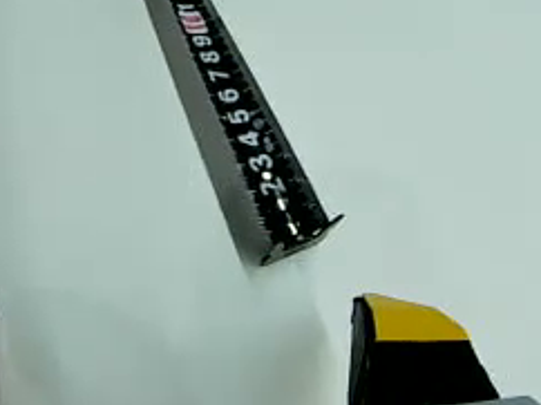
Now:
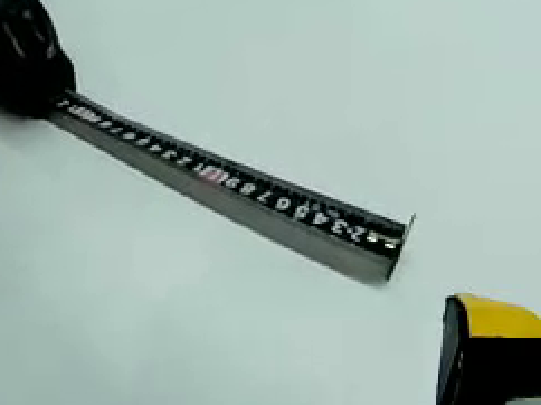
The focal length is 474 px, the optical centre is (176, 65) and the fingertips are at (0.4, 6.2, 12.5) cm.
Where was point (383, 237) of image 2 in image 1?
[292, 215]
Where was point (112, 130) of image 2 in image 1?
out of view
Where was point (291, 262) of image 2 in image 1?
[191, 166]
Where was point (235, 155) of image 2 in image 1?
[232, 20]
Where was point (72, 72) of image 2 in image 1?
out of view
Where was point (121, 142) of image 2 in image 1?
out of view
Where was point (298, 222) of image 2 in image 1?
[225, 126]
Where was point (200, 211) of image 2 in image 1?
[156, 53]
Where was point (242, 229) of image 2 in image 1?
[177, 97]
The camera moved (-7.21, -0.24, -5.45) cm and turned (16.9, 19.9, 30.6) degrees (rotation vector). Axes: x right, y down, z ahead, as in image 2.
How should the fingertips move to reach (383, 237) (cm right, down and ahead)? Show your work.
Same point in image 1: (292, 215)
Lens distortion: too large to triangulate
Estimated depth ≈ 18.9 cm
Right of the camera ≈ 9.4 cm
Down from the camera ≈ 7.8 cm
Offset = (right, down, depth) − fingertips = (9.4, 7.8, 18.9) − (0.4, 6.2, 12.5) = (9.0, 1.6, 6.4) cm
Between the fingers? no
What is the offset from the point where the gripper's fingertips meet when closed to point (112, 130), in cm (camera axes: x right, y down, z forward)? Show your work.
Same point in image 1: out of view, so can't triangulate
Estimated depth ≈ 27.9 cm
Right of the camera = (x − centre x) × depth / focal length = (112 − 176) × 27.9 / 474 = -3.8 cm
Down from the camera = (y − centre y) × depth / focal length = (130 − 65) × 27.9 / 474 = 3.8 cm
Offset = (right, down, depth) − fingertips = (-3.8, 3.8, 27.9) − (0.4, 6.2, 12.5) = (-4.2, -2.4, 15.4) cm
Between the fingers? no
